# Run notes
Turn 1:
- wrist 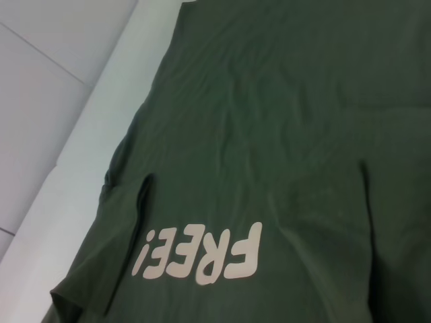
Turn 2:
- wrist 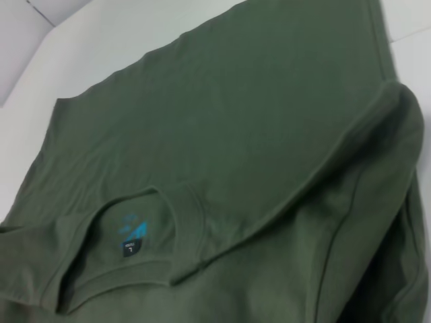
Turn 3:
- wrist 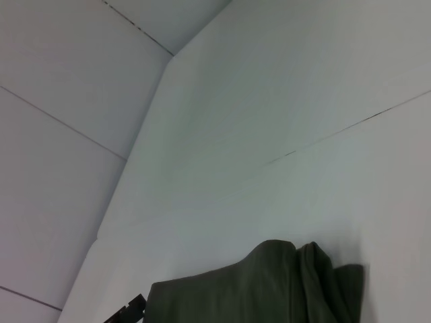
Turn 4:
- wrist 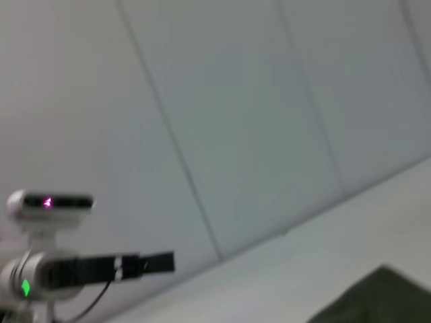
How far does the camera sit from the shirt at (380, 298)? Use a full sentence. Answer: The estimated depth of the shirt at (380, 298) from the camera is 537 mm.
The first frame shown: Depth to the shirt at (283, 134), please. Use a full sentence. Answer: In camera coordinates, the shirt at (283, 134) has a depth of 372 mm.
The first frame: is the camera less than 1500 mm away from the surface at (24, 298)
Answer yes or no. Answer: Yes
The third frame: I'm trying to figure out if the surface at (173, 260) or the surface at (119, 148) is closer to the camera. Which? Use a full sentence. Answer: Between the surface at (173, 260) and the surface at (119, 148), the one closer to the camera is the surface at (173, 260).
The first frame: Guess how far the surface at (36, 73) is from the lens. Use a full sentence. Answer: Along the camera's viewing axis, the surface at (36, 73) is 922 mm out.
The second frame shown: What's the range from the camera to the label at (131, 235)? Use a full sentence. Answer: The photo places the label at (131, 235) at a depth of 372 mm.
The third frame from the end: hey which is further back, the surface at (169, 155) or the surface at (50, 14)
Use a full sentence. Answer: Comparing how far the surface at (169, 155) and the surface at (50, 14) are from the camera, the farther is the surface at (50, 14).
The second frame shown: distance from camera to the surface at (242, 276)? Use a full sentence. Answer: The surface at (242, 276) lies at roughly 271 mm from the camera.
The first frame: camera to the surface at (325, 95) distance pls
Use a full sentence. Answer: The estimated depth of the surface at (325, 95) from the camera is 360 mm.
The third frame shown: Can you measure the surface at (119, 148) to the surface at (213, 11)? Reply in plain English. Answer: Straight-line distance, the surface at (119, 148) to the surface at (213, 11): 420 mm.
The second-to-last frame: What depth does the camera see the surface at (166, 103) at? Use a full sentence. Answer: The surface at (166, 103) is at a depth of 1017 mm.
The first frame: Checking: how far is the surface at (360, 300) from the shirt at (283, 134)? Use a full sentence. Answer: The shirt at (283, 134) lies at a distance from the surface at (360, 300) of about 171 mm.
